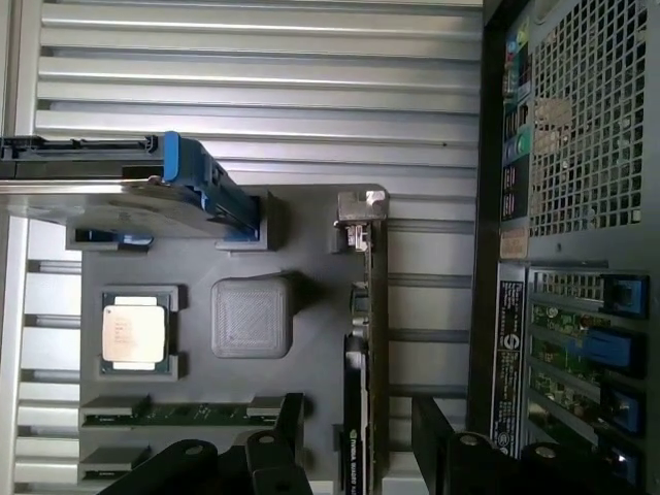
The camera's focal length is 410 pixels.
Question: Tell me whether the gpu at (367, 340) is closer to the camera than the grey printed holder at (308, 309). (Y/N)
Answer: Y

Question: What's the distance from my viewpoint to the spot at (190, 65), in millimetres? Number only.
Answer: 295

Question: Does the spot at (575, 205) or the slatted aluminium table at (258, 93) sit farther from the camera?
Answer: slatted aluminium table at (258, 93)

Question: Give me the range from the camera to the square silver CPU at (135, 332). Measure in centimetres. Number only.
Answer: 26.7

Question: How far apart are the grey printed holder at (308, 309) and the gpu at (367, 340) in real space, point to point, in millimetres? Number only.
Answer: 81

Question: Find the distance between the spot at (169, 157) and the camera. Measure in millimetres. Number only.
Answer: 126

